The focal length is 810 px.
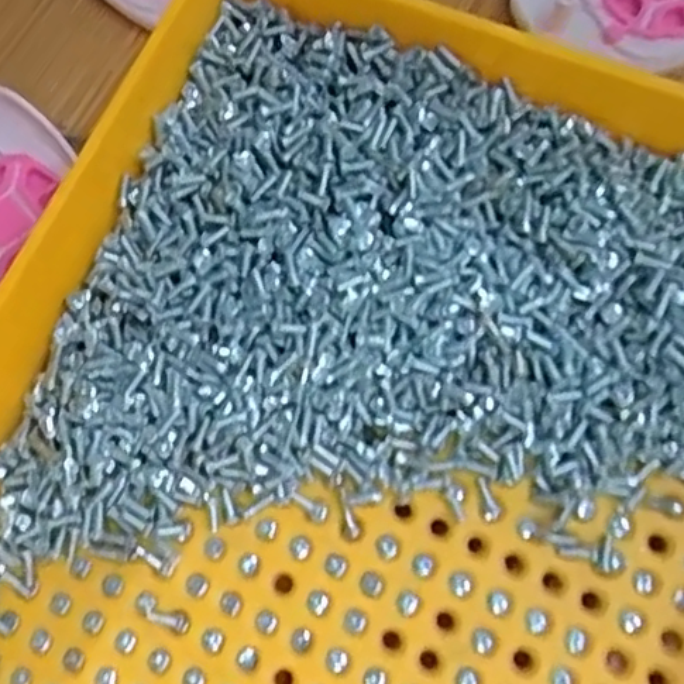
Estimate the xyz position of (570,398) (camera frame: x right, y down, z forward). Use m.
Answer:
(0.040, 0.010, 0.147)

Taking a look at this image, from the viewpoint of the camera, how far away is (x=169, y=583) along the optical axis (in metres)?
0.15

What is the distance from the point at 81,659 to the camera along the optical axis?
0.15 metres

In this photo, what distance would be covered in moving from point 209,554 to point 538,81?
106 mm

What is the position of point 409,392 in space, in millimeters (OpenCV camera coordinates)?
(12, 9, 151)

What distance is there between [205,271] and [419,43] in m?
0.06

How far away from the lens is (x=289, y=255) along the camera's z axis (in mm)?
150

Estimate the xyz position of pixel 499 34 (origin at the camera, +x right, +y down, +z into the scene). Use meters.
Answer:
(0.028, -0.055, 0.145)

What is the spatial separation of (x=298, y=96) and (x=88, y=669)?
11.3 centimetres

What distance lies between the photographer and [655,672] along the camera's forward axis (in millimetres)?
143

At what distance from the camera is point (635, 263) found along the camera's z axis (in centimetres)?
14.9

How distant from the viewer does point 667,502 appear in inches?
5.87

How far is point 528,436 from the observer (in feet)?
0.49

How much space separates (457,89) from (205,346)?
6.8 cm

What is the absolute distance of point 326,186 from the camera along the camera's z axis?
15.1 cm

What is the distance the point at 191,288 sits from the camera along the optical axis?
0.492 feet

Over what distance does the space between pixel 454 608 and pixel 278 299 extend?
63 mm

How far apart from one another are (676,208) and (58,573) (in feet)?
0.44
